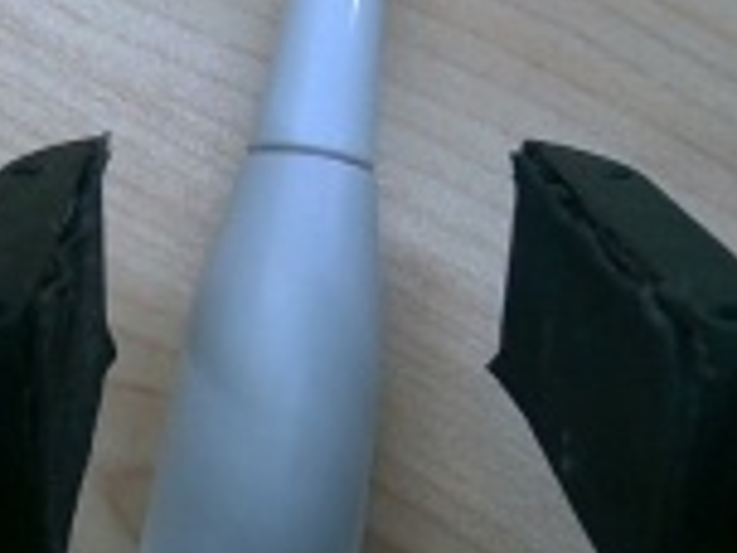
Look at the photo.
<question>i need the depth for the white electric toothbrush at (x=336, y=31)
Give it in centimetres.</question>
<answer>about 12.8 centimetres</answer>
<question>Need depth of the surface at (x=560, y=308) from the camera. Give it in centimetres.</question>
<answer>about 9.3 centimetres</answer>
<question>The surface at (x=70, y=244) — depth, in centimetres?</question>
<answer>about 8.3 centimetres</answer>
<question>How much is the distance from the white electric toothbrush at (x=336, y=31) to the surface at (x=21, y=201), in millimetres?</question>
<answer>about 55 millimetres</answer>
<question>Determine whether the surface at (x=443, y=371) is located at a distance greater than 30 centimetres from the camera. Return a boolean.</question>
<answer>false</answer>
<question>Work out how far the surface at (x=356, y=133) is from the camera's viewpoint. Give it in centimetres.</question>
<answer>about 12.7 centimetres</answer>
